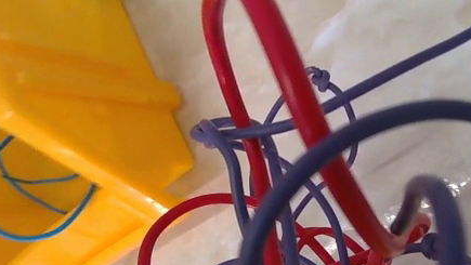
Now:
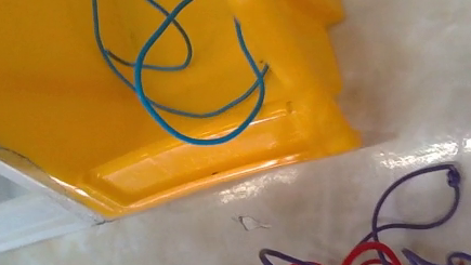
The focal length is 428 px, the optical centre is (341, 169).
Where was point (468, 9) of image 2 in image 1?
[270, 69]
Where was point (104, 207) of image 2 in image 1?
out of view
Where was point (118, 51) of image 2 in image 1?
[24, 172]
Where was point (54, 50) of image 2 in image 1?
out of view
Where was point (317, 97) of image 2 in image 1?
[118, 178]
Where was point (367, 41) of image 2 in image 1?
[205, 116]
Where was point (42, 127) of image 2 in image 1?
out of view
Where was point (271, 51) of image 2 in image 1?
[50, 150]
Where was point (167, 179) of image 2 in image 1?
out of view
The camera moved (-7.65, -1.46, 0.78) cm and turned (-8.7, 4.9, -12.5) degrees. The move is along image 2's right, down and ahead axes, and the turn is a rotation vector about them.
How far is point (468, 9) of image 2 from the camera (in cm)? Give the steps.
Match in image 1: (270, 69)
Lens distortion: small
Without the rotation = (270, 69) rotated by (8.7, -4.9, 12.5) degrees = (260, -23)
Parallax in x = 260 - 468 = -208 px
Pixels from centre = 260 - 341 = -81 px
Depth = (focal length * move right - pixels from centre * move ahead) / parallax = (428 * (-7.65) - (-81) * 0.78) / (-208) = (-3274.2 - (-63.18)) / (-208) = -3211.02 / (-208) = 15.4 cm
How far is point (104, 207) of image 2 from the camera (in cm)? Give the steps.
Match in image 1: out of view, so can't triangulate
Depth by eye ≈ 17.5 cm
